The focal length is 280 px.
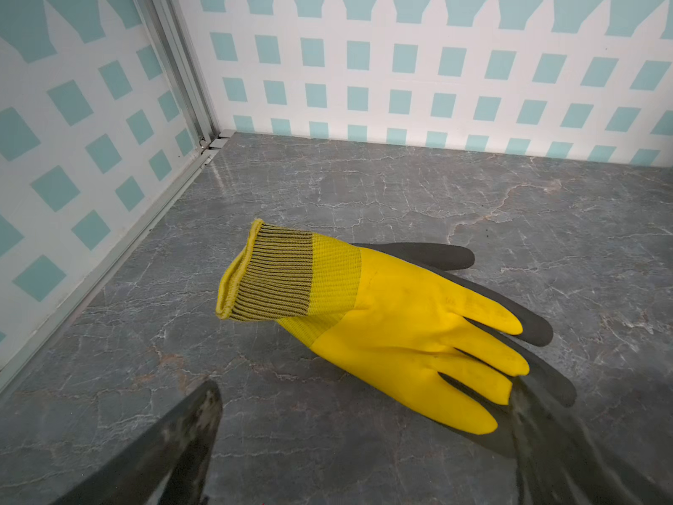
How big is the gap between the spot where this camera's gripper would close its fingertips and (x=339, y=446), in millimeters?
90

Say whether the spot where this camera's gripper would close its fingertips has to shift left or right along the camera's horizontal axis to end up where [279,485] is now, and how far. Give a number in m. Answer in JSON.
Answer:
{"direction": "left", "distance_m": 0.039}

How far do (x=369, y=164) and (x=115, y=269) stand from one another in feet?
0.952

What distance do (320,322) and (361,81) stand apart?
0.312 m

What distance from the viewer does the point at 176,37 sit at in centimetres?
36.9

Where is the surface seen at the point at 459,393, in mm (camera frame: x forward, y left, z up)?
(160, -73, -77)

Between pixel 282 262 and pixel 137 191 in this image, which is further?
pixel 137 191

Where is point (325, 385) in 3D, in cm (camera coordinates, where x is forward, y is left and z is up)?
(18.8, 0.6, -8.1)

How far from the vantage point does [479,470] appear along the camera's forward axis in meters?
0.152

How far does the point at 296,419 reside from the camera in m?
0.177

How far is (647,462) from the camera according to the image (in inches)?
5.78

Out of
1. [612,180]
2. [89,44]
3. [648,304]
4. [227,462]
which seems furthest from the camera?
[612,180]

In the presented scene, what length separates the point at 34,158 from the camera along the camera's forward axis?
26.9 centimetres

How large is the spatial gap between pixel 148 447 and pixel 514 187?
382 millimetres

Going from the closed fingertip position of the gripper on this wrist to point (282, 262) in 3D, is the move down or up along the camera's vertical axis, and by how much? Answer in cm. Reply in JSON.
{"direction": "up", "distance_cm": 4.2}

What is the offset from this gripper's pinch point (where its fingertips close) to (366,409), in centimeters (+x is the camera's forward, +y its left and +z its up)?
(8.1, -1.1, -4.3)

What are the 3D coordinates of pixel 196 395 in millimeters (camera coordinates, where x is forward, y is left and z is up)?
(90, 41, -40)

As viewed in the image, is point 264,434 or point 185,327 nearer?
point 264,434

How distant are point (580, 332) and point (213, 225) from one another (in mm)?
336

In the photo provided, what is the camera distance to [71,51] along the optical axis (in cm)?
28.6

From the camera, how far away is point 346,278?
0.200m

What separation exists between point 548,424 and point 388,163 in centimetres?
33.9

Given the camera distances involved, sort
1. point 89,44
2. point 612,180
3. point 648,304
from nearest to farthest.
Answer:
point 648,304 < point 89,44 < point 612,180

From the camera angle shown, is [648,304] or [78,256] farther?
[78,256]

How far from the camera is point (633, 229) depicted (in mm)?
265

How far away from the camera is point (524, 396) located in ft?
0.271
